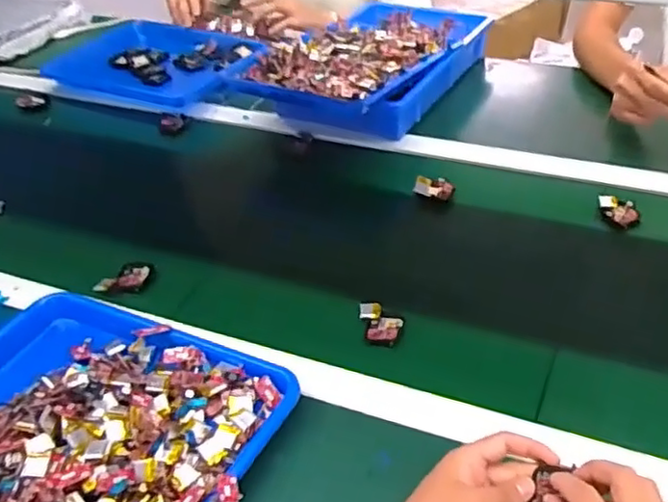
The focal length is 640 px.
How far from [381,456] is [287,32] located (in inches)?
33.42

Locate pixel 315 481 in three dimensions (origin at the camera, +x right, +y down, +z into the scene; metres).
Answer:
(-0.016, 0.204, 0.553)

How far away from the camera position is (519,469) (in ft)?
1.485

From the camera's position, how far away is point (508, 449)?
0.456 meters

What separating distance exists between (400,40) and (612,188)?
1.265 feet

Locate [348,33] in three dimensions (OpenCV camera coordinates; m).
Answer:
(0.030, -0.345, 1.080)

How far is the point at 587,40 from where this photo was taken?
1.010 m

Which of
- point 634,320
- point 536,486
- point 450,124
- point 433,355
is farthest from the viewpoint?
point 450,124

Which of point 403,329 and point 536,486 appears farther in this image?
point 403,329

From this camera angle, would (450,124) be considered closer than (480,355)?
No

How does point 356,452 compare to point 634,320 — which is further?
point 634,320

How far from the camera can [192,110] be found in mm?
1046

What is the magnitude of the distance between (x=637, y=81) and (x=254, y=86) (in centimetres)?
49.3

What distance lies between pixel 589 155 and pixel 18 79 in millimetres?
947

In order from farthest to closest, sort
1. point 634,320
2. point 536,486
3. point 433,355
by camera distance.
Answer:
point 634,320
point 433,355
point 536,486

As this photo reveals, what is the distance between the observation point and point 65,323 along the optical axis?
73.1cm

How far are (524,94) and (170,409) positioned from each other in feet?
2.589

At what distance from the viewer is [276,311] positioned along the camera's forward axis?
2.325ft

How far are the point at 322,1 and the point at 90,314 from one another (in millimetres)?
823

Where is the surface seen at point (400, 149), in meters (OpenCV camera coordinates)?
(0.094, -0.135, 0.887)

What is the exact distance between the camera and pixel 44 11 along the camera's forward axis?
1.390 metres

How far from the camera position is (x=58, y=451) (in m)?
0.540

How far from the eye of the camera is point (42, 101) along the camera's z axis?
114.8cm
